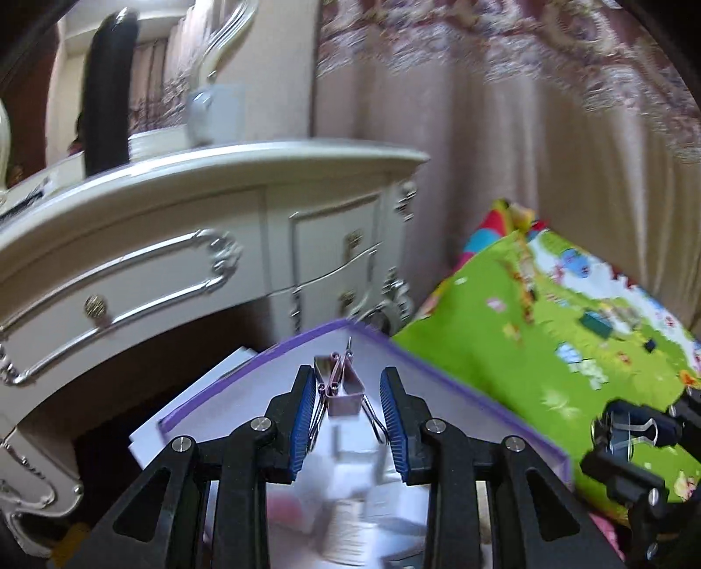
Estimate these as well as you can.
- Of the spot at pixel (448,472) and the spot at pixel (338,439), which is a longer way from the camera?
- The spot at pixel (338,439).
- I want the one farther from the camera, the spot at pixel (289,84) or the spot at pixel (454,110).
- The spot at pixel (289,84).
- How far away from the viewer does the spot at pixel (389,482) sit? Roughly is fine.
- Approx. 22 cm.
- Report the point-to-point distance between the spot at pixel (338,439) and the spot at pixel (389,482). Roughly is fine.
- Approx. 8 cm.
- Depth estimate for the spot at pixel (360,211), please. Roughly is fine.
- Approx. 43 cm.
